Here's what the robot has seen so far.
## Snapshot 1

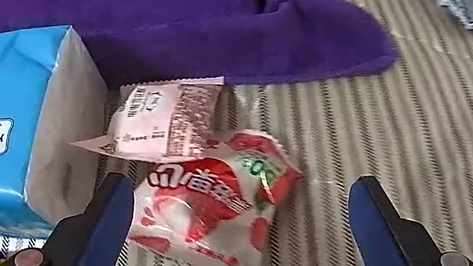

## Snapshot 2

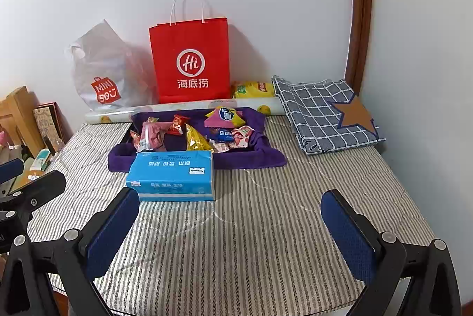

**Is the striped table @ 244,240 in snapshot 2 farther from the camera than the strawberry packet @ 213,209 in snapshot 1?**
yes

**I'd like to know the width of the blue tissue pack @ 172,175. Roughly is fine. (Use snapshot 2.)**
about 9 cm

